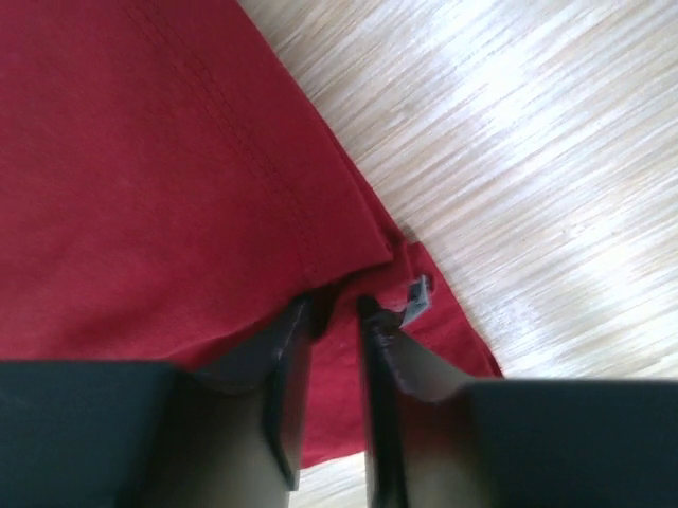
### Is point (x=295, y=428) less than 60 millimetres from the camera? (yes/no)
no

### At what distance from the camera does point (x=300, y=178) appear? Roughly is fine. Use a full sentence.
The distance between the lens and point (x=300, y=178) is 13 centimetres.

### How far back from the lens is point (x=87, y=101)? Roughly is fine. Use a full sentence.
The z-distance from the camera to point (x=87, y=101) is 12 centimetres.

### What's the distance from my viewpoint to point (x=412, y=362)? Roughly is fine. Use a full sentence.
From where the picture was taken, point (x=412, y=362) is about 9 centimetres away.

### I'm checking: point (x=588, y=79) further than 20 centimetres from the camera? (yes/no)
no

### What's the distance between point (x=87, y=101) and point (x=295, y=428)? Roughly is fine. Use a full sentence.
In the real scene, point (x=87, y=101) and point (x=295, y=428) are separated by 11 centimetres, point to point.

